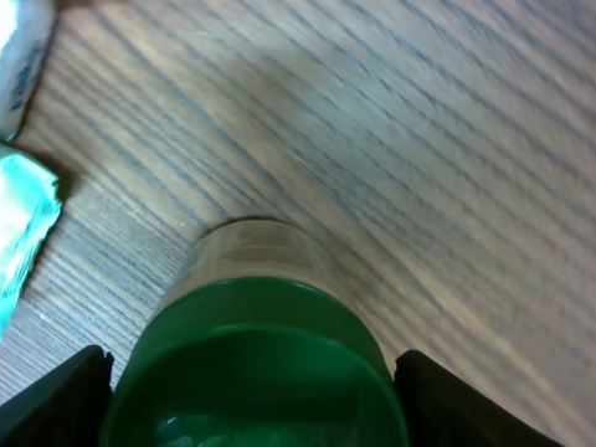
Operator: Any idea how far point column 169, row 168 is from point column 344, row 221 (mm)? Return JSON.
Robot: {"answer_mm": 70}
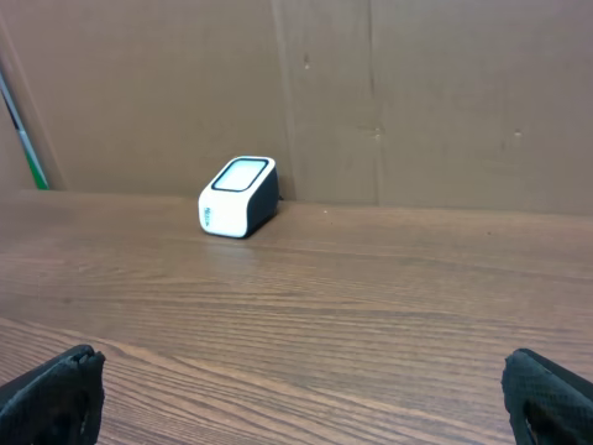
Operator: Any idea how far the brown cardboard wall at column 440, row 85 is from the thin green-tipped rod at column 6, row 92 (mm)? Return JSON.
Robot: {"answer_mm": 985}
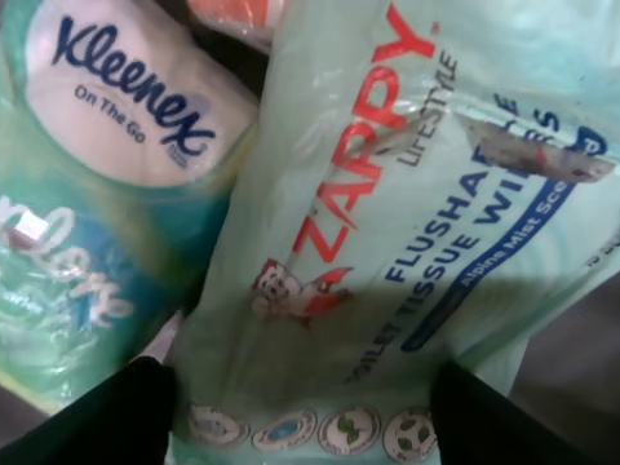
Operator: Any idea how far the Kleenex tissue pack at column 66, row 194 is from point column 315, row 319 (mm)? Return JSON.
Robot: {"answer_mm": 45}
